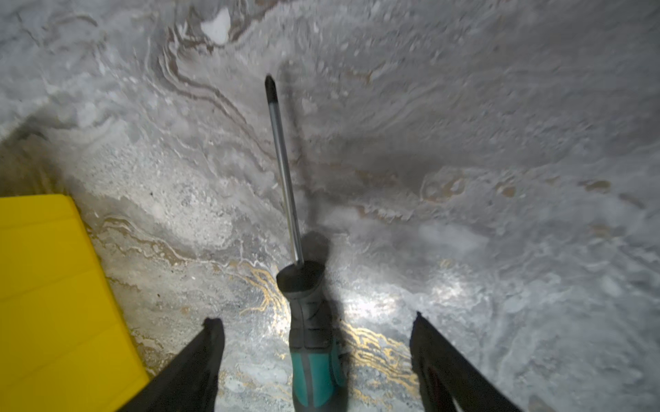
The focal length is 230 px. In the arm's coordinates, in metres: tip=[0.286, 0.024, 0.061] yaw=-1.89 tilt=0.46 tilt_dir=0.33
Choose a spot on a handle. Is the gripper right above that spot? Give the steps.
Handle: pixel (314, 349)
Spot straight below the gripper: (341, 279)
Gap right in the image ~ -0.009 m
Gap up in the image ~ -0.026 m
Image right, in the arm's axes = (cos(yaw), sin(yaw)) = (cos(-1.89), sin(-1.89)) = (-0.314, -0.949)
Image up, in the arm's axes = (-sin(yaw), cos(yaw)) = (0.949, -0.314)
Move = gap right * image right + gap up * image up = -0.009 * (-0.314, -0.949) + (-0.026) * (0.949, -0.314) = (-0.022, 0.017) m
New position = tip + move = (0.286, 0.024) + (-0.022, 0.017) = (0.264, 0.041) m
Length of the move = sqrt((-0.022)**2 + 0.017**2) = 0.028 m
Lined up (within 0.02 m)? 0.028 >= 0.02, so no
